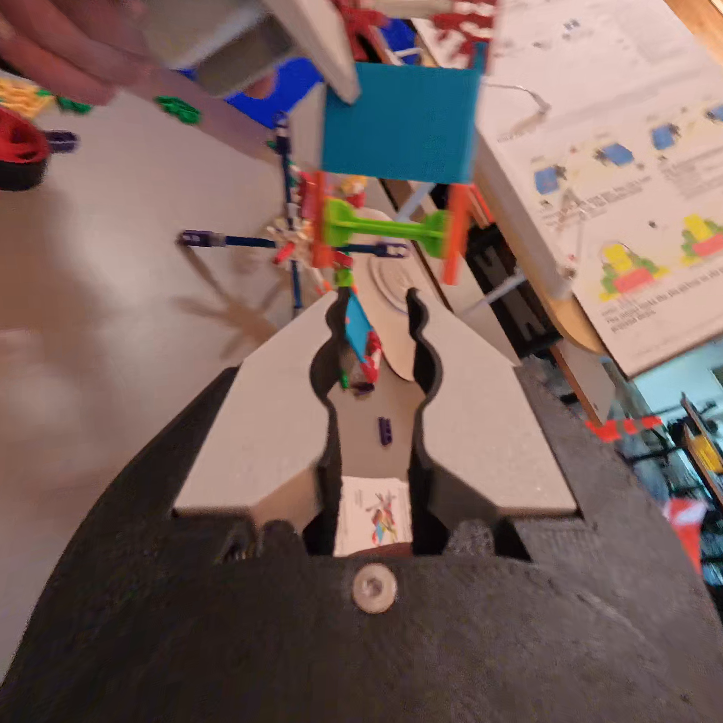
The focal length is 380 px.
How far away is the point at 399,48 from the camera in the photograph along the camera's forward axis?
1947 millimetres

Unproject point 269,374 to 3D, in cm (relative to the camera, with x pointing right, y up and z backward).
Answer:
(-2.2, -0.2, -9.3)

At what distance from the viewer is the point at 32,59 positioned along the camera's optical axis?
5.82 inches

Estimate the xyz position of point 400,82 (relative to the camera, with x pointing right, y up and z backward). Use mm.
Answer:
(15, 102, -127)

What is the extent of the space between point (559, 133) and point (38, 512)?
45.0cm

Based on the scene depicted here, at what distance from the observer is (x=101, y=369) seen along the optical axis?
7.94 inches

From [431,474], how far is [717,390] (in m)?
6.034

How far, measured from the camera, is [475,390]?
0.284 ft

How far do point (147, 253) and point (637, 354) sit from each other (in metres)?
0.364

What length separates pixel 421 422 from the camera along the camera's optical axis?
81mm

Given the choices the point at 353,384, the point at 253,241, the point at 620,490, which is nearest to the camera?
the point at 620,490

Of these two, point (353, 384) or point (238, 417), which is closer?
point (238, 417)

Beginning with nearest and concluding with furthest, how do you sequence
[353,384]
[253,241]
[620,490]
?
[620,490], [253,241], [353,384]

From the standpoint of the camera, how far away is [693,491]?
4.681m

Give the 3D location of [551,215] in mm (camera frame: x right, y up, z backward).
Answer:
(168, 129, -312)

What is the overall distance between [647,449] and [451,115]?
5.956m

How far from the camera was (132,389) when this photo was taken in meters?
0.208

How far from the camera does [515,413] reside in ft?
0.264

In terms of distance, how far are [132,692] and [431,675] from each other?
0.107 ft

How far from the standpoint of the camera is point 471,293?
2.035 feet

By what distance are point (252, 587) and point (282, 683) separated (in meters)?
0.011
